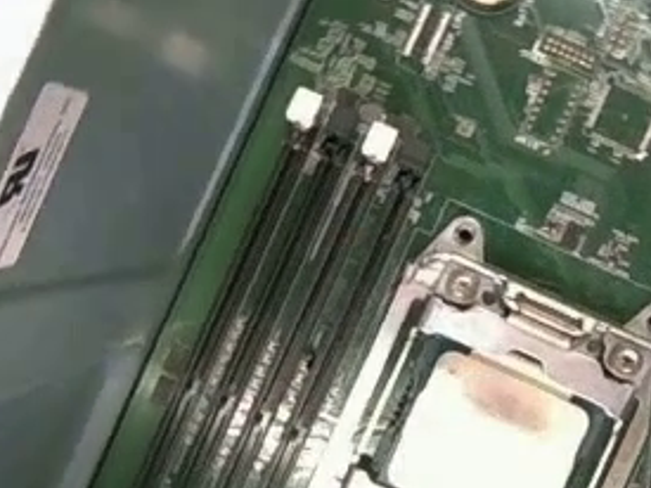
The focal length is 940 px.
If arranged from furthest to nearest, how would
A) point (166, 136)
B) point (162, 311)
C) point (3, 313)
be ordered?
1. point (162, 311)
2. point (166, 136)
3. point (3, 313)

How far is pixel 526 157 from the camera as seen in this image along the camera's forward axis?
0.244 m

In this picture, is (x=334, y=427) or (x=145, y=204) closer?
(x=145, y=204)

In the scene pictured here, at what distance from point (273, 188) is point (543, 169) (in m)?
0.071

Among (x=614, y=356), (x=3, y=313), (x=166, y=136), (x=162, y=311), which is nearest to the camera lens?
(x=3, y=313)

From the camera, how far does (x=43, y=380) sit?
197mm

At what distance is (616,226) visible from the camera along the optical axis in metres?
0.241

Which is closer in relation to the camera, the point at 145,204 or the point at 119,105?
the point at 119,105

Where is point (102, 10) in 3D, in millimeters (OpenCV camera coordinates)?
(-33, -35, 142)

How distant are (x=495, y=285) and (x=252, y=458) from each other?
0.258 feet

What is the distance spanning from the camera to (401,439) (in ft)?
0.789

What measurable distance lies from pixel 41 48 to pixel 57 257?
0.070m

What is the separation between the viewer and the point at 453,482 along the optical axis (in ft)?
0.788

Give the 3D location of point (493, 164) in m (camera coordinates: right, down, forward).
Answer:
(0.044, -0.021, 0.245)

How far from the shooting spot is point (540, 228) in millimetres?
243

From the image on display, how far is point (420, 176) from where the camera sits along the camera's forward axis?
9.36 inches

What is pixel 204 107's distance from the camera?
0.213 m

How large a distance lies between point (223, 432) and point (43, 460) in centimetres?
4.6

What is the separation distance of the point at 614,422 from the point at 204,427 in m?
0.107

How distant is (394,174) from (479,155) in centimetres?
2.4

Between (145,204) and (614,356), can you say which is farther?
(614,356)

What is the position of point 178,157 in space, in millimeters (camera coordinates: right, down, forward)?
(-32, -19, 212)

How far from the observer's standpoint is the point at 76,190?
0.166 metres
